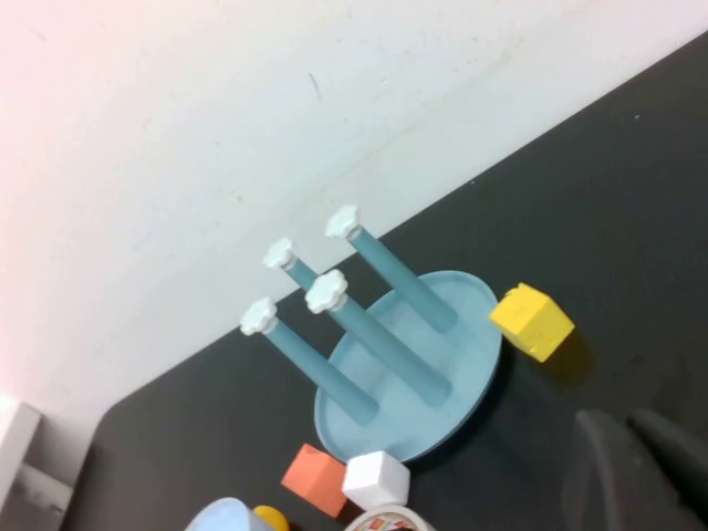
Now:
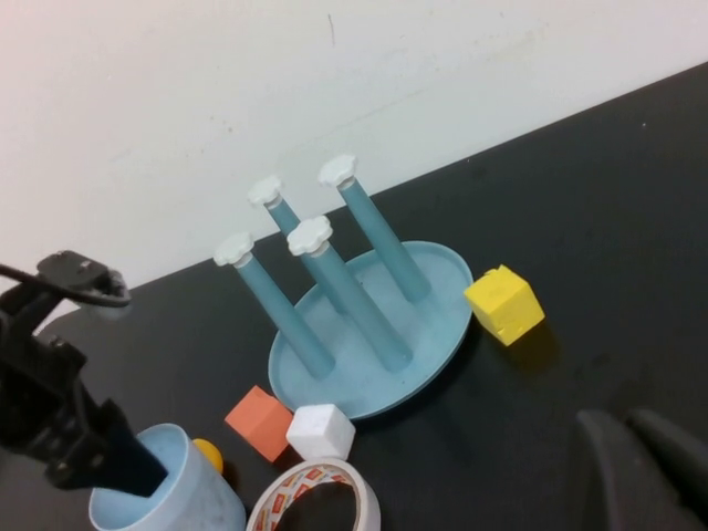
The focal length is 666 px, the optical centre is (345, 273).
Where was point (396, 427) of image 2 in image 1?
[449, 462]
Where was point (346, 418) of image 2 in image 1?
[398, 462]
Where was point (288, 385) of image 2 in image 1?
[337, 437]
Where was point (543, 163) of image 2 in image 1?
[544, 172]
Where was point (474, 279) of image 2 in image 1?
[497, 300]
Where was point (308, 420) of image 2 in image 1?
[360, 471]
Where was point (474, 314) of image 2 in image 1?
[504, 336]
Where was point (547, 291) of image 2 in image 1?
[571, 300]
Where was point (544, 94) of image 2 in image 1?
[532, 106]
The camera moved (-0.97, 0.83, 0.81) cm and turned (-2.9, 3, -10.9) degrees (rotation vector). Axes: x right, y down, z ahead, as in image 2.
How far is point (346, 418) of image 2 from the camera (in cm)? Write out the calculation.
In image 1: (398, 462)
Lens distortion: small
With the camera's turn undone = (398, 462) rotated by (2.9, -3, 10.9) degrees = (330, 429)
Shift in x = 330 − 346 = -16 px
Pixels from centre = 330 − 345 = -15 px
Depth = (focal length × move right − pixels from centre × move ahead) ÷ shift = (666 × (-0.97) − (-15) × 0.81) ÷ (-16) = (-646.02 − (-12.15)) ÷ (-16) = -633.87 ÷ (-16) = 39.6 cm
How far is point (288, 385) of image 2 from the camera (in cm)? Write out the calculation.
In image 1: (337, 437)
Lens distortion: small
With the camera's turn undone = (337, 437) rotated by (2.9, -3, 10.9) degrees = (275, 395)
Shift in x = 275 − 288 = -13 px
Pixels from centre = 275 − 345 = -70 px
Depth = (focal length × move right − pixels from centre × move ahead) ÷ shift = (666 × (-0.97) − (-70) × 0.81) ÷ (-13) = (-646.02 − (-56.7)) ÷ (-13) = -589.32 ÷ (-13) = 45.3 cm
